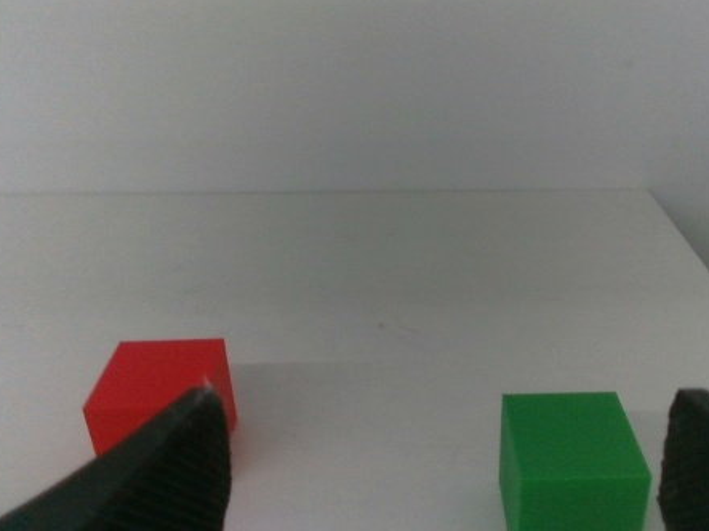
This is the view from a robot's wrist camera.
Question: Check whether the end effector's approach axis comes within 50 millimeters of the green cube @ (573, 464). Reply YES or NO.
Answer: NO

